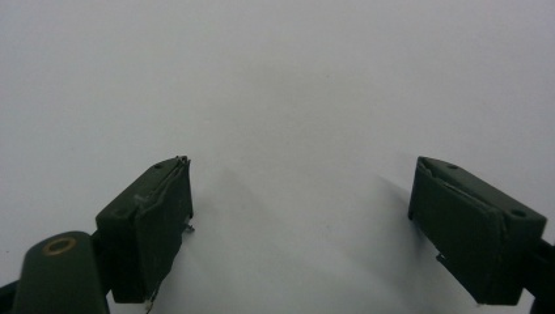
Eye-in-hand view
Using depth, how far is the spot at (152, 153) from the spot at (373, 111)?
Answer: 0.098 m.
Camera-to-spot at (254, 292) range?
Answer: 0.093 m.
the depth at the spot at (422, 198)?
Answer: 0.083 m.
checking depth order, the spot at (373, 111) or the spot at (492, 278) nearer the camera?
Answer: The spot at (492, 278).
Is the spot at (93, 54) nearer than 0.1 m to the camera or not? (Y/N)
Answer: N.
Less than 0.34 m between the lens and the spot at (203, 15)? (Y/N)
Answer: Y.
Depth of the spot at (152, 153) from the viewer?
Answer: 0.117 m.
